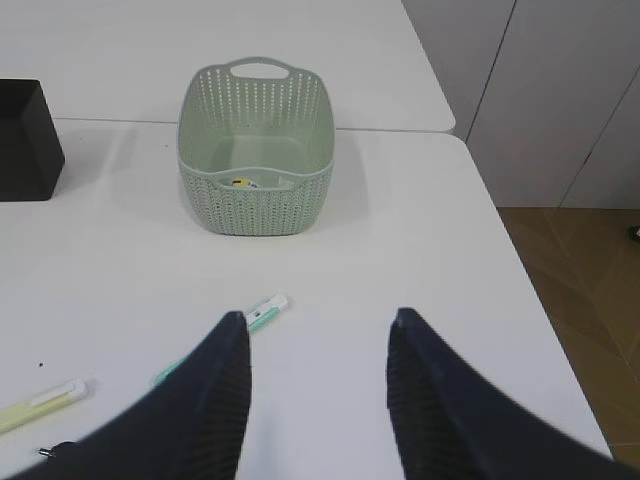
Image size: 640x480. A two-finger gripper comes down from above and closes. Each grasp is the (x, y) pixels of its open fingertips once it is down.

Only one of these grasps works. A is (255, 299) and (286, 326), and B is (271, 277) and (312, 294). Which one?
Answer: A

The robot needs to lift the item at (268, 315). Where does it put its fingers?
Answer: [[258, 300], [282, 325]]

